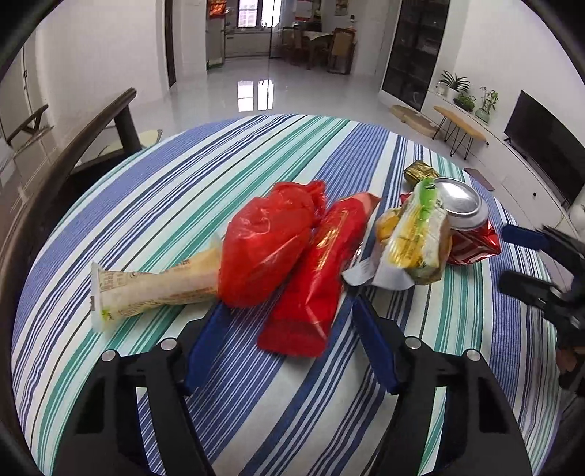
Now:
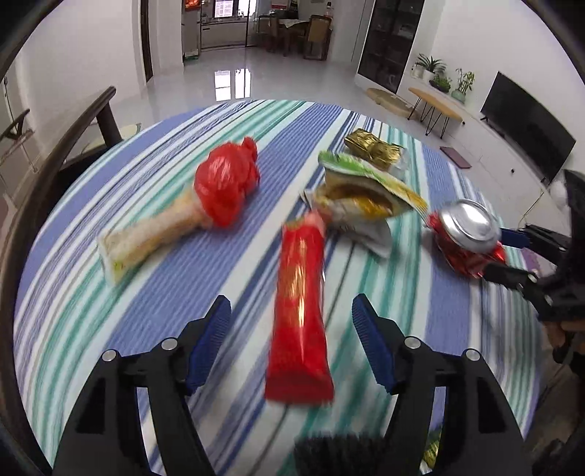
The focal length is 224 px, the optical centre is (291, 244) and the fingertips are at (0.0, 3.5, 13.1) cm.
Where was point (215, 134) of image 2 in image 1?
[252, 152]
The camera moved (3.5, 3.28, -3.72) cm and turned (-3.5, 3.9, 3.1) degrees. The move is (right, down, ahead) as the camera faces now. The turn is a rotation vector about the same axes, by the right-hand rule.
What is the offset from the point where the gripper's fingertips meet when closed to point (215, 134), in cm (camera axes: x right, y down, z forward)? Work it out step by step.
In image 1: (252, 152)
Lens distortion: too large to triangulate
Estimated depth ≈ 24.9 cm
Right of the camera ≈ -9.6 cm
Down from the camera ≈ -14.0 cm
Offset = (right, down, depth) − fingertips = (-9.6, -14.0, 24.9) − (0.0, 3.5, 13.1) = (-9.6, -17.5, 11.8) cm
Between the fingers? no
